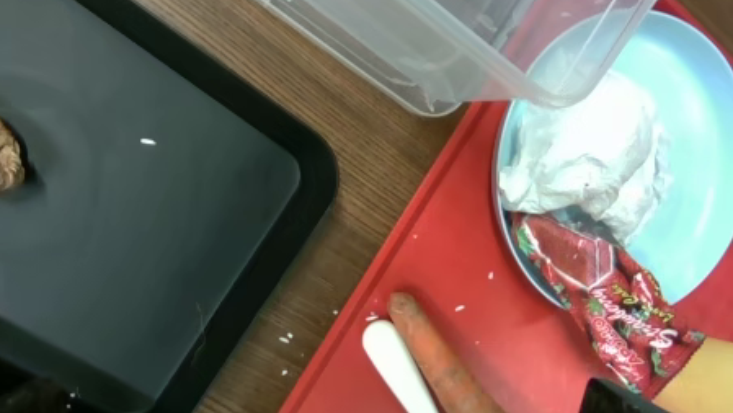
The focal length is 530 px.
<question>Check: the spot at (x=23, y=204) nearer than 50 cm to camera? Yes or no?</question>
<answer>Yes</answer>
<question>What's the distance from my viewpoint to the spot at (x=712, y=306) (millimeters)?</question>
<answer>The spot at (x=712, y=306) is at a depth of 384 mm.</answer>
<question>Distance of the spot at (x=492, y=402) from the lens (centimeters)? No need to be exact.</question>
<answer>From where the picture was taken, the spot at (x=492, y=402) is about 30 cm away.</answer>
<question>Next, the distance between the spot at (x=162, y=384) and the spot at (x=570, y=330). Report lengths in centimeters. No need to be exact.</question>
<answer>The 3D distance between the spot at (x=162, y=384) and the spot at (x=570, y=330) comes to 25 cm.</answer>
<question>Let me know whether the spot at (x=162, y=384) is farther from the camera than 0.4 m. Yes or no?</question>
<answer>No</answer>
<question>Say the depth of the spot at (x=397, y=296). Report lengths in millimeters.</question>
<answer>Along the camera's viewing axis, the spot at (x=397, y=296) is 296 mm out.</answer>
